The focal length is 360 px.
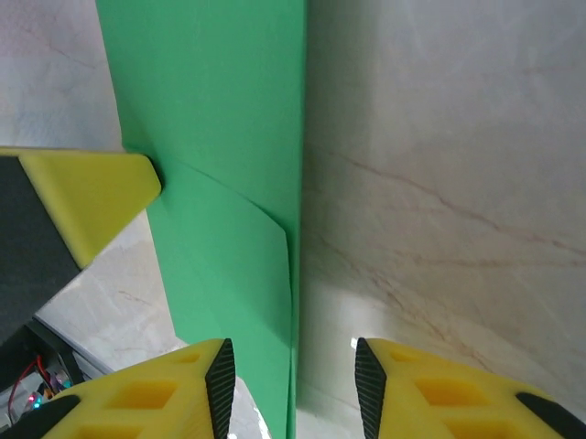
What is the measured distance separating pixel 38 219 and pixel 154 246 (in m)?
0.062

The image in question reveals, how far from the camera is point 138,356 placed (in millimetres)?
228

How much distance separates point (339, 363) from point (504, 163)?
0.258 feet

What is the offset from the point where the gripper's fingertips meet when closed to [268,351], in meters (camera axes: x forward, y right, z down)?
(0.039, -0.009, 0.013)

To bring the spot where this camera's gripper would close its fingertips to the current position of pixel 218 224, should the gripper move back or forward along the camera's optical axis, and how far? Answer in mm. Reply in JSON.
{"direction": "forward", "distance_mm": 29}

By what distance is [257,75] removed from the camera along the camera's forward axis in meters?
0.089

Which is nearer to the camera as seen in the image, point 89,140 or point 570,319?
point 570,319

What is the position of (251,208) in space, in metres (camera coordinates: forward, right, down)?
(0.108, -0.011, -0.004)

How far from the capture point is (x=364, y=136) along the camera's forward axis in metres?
0.080

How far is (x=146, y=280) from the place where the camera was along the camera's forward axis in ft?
0.579

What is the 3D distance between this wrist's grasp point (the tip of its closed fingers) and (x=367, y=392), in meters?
0.021

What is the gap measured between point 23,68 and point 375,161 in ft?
0.576

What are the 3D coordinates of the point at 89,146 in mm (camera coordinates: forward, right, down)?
(158, -88, -33)

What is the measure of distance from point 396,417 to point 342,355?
2.10 inches

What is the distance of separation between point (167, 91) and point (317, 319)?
86 mm

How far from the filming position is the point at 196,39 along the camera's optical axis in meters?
0.096

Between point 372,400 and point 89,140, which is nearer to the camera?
point 372,400

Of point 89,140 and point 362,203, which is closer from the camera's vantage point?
point 362,203

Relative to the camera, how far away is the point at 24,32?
0.496 feet

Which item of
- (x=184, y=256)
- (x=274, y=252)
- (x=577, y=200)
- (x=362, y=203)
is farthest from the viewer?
(x=184, y=256)

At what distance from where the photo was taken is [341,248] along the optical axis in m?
0.096

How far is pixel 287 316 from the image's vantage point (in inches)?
4.59

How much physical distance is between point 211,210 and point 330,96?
5.9cm

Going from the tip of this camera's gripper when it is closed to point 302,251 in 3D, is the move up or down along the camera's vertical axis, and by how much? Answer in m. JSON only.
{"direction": "up", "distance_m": 0.026}

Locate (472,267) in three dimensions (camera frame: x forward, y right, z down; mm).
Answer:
(77, 39, 10)

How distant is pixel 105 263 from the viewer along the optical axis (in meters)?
0.200

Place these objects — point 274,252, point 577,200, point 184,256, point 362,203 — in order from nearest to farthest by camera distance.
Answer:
point 577,200
point 362,203
point 274,252
point 184,256
